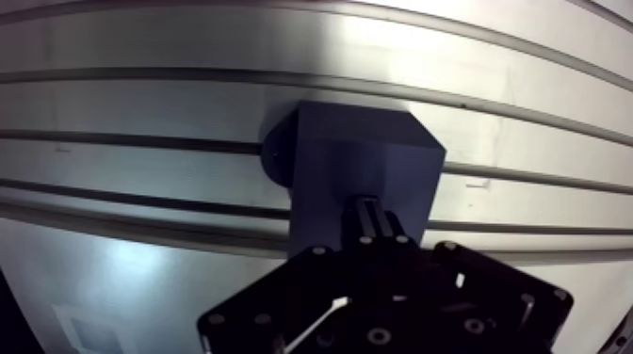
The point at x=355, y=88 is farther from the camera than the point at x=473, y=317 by 14.6 centimeters.
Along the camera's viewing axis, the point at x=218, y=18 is 20.5 centimeters out.
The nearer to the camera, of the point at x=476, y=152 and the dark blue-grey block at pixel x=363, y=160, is the dark blue-grey block at pixel x=363, y=160.
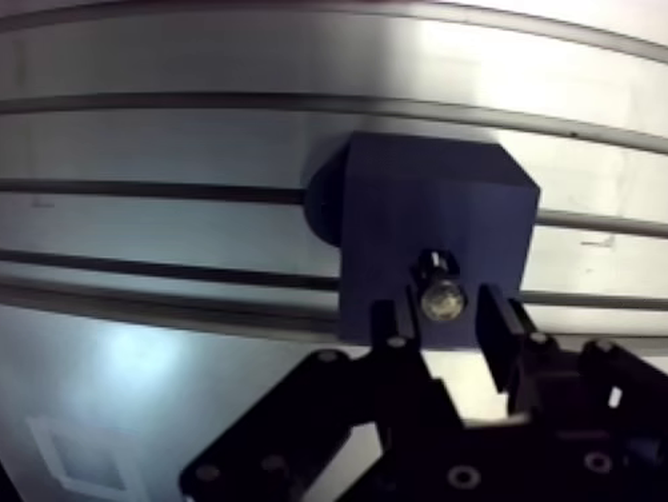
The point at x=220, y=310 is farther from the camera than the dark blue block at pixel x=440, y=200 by 11.2 centimeters.
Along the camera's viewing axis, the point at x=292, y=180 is 26.1 centimeters out.
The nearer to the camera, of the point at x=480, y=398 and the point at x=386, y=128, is the point at x=386, y=128.
